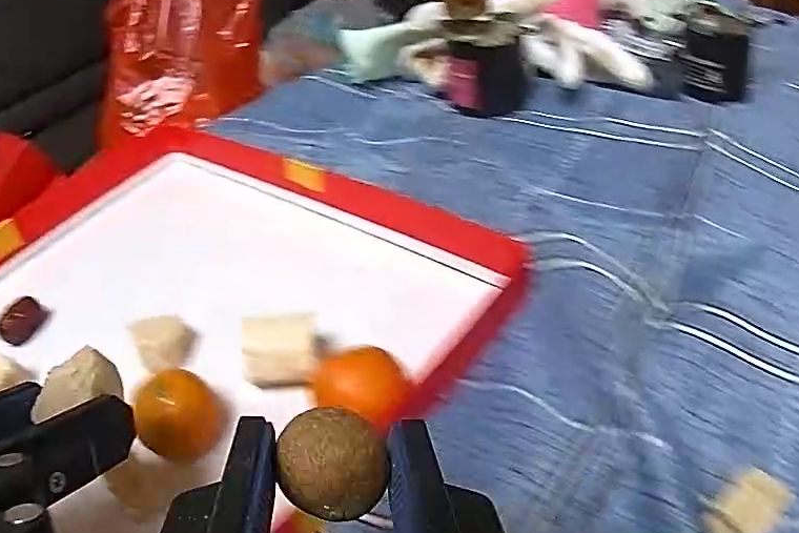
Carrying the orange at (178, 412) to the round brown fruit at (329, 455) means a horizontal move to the right in the frame.
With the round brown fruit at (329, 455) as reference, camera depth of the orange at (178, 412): farther.
